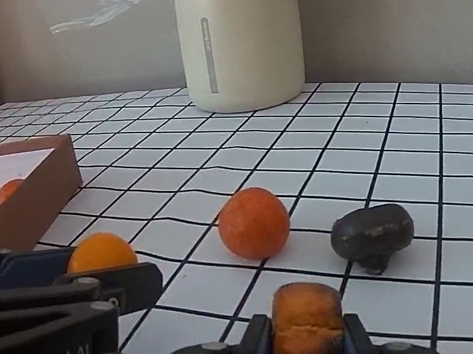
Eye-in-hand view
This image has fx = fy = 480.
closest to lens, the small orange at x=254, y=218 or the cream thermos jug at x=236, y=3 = The small orange.
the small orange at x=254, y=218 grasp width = 0.038 m.
